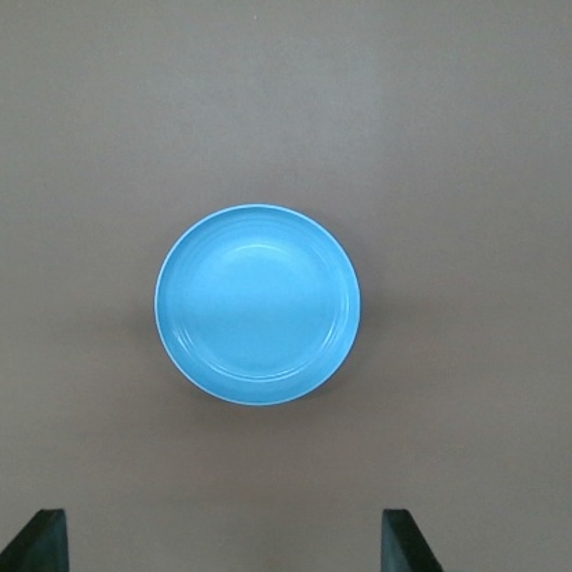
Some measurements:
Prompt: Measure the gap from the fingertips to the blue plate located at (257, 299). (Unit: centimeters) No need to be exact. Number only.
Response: 37

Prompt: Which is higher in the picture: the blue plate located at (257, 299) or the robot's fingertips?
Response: the blue plate located at (257, 299)

